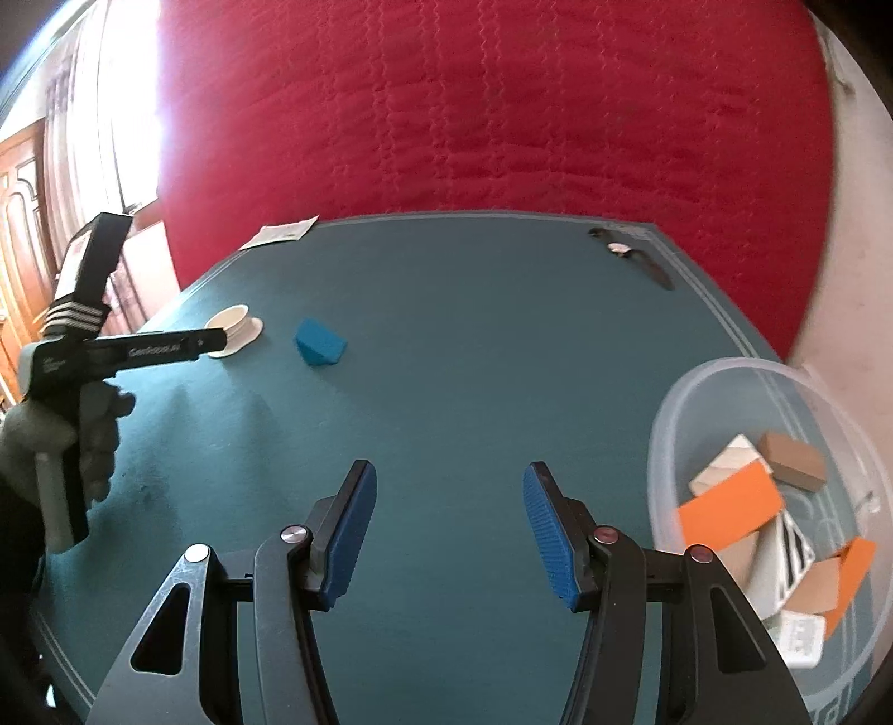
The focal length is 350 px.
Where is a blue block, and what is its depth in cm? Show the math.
Pixel: (317, 343)
Opposite edges: (305, 362), (328, 329)
Size in pixels = √((328 - 305)² + (362 - 329)²) = 40 px
Physical size ≈ 3.1 cm
Depth = focal length × physical size / size in pixels = 350 × 3.1 / 40 = 27.1 cm
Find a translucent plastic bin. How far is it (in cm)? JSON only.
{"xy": [730, 396], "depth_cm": 17.0}
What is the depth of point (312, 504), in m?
0.163
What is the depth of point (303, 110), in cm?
47.4
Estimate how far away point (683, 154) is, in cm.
39.8
